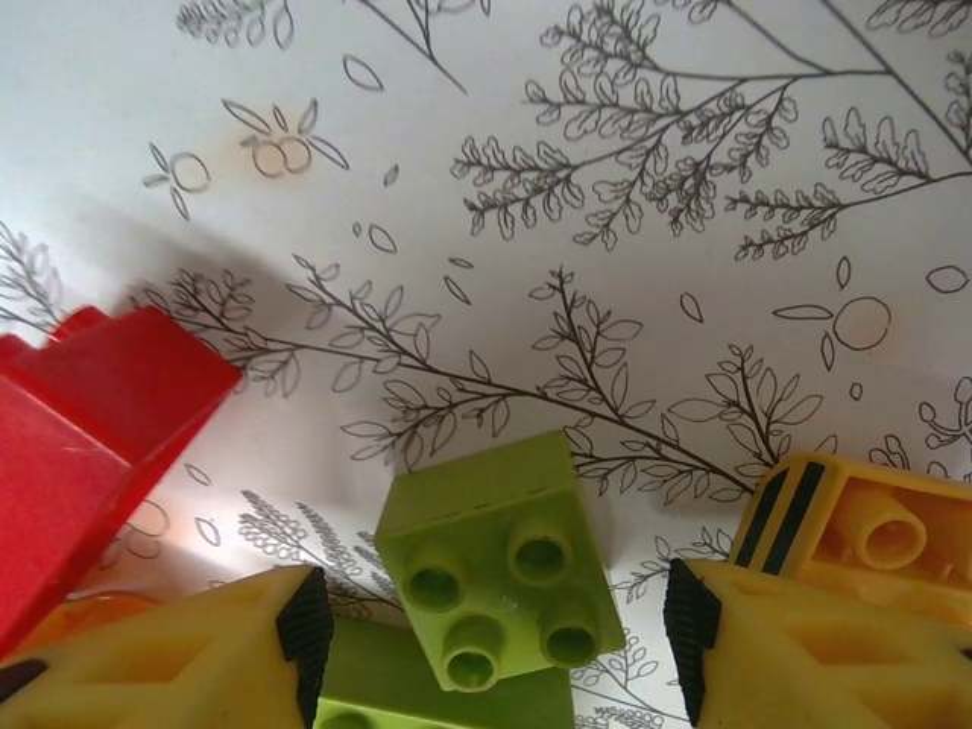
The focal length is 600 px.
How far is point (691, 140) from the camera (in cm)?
8.7
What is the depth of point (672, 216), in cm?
9.0
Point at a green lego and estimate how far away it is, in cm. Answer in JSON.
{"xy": [483, 539], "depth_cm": 8.8}
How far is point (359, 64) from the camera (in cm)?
8.5
